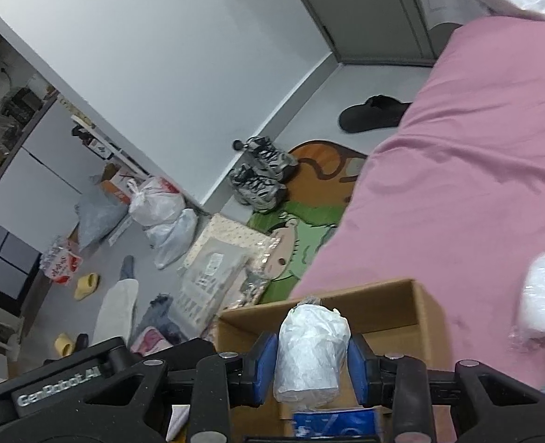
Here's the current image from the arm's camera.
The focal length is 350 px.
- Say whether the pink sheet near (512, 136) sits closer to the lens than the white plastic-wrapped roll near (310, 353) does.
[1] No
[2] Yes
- [1] No
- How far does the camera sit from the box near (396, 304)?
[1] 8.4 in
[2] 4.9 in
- [1] 8.4 in
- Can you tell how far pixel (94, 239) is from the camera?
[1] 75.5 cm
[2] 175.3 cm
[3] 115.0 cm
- [2] 175.3 cm
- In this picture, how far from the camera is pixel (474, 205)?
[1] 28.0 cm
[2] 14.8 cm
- [1] 28.0 cm
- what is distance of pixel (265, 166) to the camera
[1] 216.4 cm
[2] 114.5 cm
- [2] 114.5 cm
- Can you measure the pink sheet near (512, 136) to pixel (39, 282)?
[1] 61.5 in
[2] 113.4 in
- [2] 113.4 in
